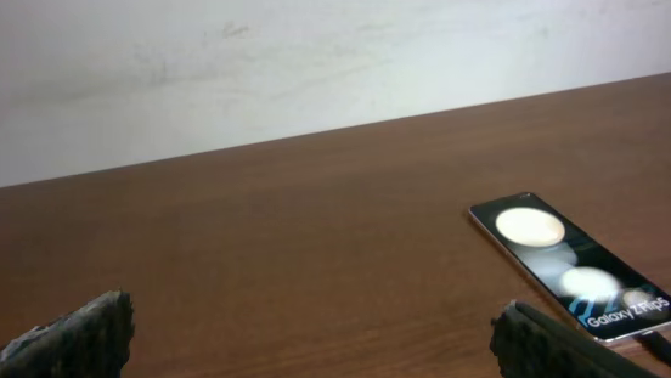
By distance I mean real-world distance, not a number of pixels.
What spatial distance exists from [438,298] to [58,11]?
22.61 inches

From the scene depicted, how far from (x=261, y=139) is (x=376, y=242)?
12.44 inches

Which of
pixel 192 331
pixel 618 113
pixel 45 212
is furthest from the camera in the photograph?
pixel 618 113

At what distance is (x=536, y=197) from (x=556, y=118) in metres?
0.224

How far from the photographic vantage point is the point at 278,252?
0.388 metres

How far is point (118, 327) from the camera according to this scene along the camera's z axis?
0.290ft

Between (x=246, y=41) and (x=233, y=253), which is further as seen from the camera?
(x=246, y=41)

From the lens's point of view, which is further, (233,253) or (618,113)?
(618,113)

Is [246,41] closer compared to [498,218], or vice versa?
[498,218]

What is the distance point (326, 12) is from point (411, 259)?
0.368 meters

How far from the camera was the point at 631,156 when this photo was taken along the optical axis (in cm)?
45.6

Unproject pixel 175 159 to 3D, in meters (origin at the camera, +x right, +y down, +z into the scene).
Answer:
(-0.250, -0.046, 0.607)

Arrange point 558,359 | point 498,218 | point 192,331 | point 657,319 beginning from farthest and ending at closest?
point 498,218 → point 192,331 → point 657,319 → point 558,359

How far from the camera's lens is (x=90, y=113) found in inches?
22.35

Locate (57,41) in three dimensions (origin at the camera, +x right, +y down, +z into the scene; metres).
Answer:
(-0.377, -0.199, 0.513)

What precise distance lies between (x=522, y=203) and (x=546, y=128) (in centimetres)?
20.4

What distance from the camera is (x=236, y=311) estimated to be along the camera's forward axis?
32.8 centimetres

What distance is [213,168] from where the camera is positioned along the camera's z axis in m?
0.565

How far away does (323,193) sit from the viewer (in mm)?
469

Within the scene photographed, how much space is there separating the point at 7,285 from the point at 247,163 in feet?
1.001

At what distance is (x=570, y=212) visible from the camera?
15.17 inches

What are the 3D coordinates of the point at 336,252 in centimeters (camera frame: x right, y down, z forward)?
(0.0, 6.0, 37.8)

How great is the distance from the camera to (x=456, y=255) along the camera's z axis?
0.354m
